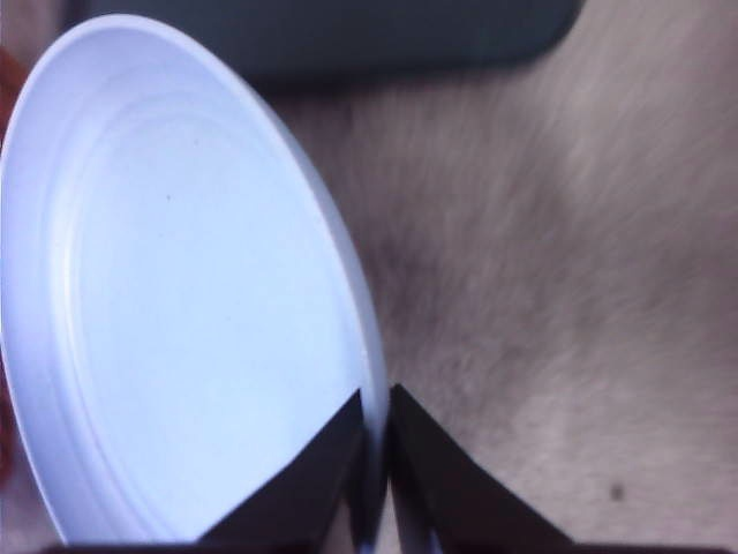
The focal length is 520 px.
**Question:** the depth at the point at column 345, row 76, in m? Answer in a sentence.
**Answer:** Seen from the camera, the point at column 345, row 76 lies at a depth of 0.208m.

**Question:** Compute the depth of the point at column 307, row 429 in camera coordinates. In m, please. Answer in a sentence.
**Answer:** The point at column 307, row 429 is at a depth of 0.142m.

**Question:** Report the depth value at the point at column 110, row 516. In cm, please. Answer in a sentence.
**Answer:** The point at column 110, row 516 is at a depth of 20.4cm.

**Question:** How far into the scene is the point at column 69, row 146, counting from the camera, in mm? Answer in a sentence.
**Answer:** In this image, the depth of the point at column 69, row 146 is roughly 188mm.

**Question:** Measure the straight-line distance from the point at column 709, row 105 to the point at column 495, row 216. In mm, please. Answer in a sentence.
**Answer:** As the crow flies, the point at column 709, row 105 to the point at column 495, row 216 is 72mm.

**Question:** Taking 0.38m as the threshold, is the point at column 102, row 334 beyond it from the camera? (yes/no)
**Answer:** No

